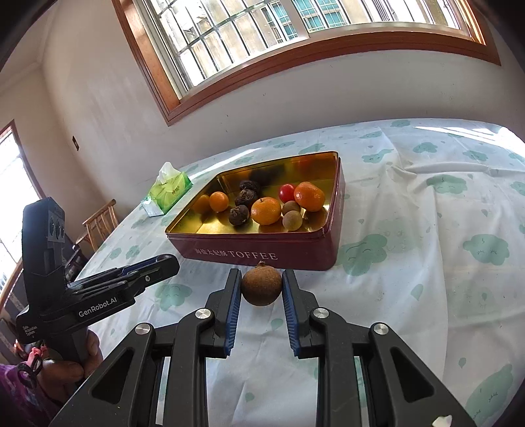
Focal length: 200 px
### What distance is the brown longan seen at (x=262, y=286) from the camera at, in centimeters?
10.4cm

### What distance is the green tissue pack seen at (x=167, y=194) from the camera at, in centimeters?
48.1cm

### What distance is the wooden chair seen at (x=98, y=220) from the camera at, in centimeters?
109.8cm

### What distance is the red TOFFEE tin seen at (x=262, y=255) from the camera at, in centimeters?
20.4cm

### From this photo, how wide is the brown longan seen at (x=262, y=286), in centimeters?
2.3cm

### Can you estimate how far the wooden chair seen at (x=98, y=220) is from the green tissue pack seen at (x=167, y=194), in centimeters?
110.9cm

